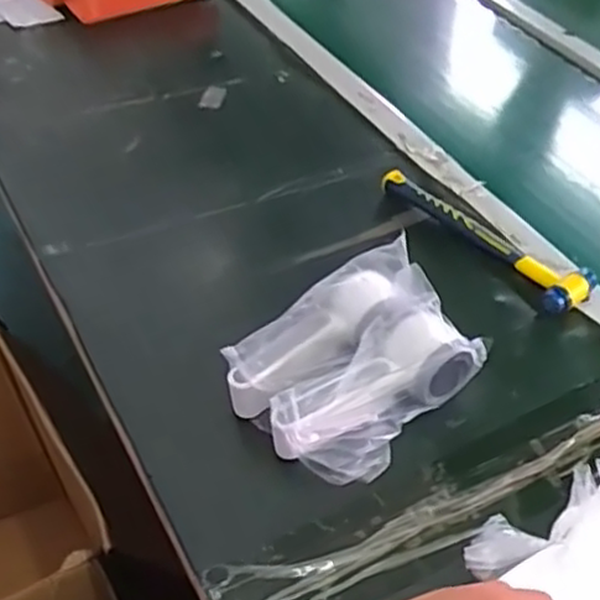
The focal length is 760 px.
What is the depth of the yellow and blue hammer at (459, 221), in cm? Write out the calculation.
Edge pixels: (381, 184), (590, 296)
Physical span across the line of sight ~ 23.0 cm
Span in pixels = sqrt((590 - 381)**2 + (296 - 184)**2) = 237 px
Distance = focal length * physical span / span in pixels = 760 * 23.0 / 237 = 73.8 cm
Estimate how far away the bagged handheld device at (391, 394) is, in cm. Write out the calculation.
Edge pixels: (283, 459), (457, 331)
Physical span across the line of sight ~ 16.5 cm
Span in pixels = sqrt((457 - 283)**2 + (459 - 331)**2) = 216 px
Distance = focal length * physical span / span in pixels = 760 * 16.5 / 216 = 58.1 cm
